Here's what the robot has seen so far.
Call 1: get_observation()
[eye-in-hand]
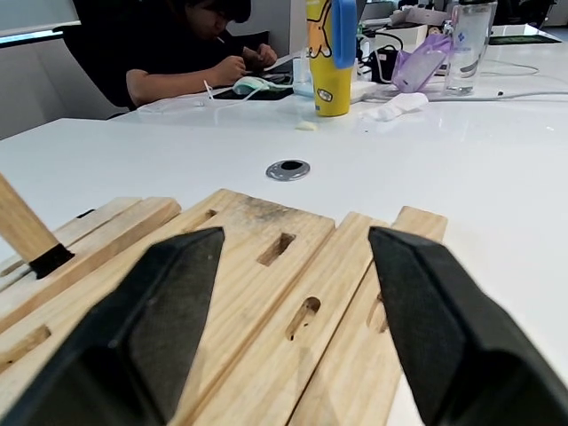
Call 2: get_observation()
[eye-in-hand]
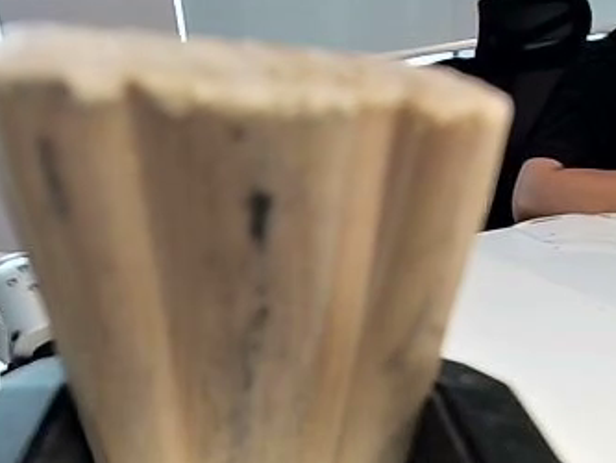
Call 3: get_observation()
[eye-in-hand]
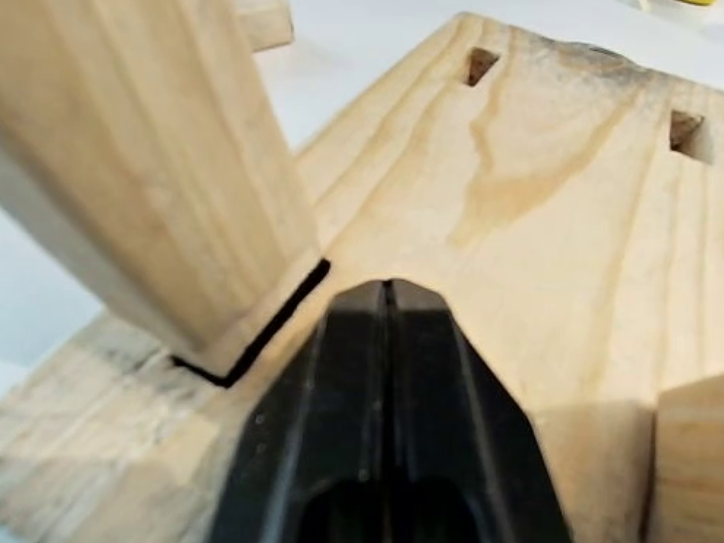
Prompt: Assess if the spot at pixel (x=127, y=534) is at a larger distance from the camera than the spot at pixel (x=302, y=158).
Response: no

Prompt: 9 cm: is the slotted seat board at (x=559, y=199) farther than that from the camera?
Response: yes

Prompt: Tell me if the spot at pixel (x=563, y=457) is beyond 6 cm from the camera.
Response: yes

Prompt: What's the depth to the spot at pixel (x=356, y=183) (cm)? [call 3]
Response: 12.4 cm

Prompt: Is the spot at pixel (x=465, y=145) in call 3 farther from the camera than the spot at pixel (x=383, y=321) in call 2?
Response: yes

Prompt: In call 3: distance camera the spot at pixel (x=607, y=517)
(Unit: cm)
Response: 7.6 cm

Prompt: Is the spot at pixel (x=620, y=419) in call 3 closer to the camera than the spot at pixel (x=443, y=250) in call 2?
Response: no

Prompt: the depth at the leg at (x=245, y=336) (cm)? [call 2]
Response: 6.0 cm

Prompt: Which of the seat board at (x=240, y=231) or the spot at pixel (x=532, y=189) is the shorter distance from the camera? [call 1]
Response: the seat board at (x=240, y=231)

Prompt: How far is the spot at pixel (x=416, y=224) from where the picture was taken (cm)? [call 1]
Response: 20.4 cm

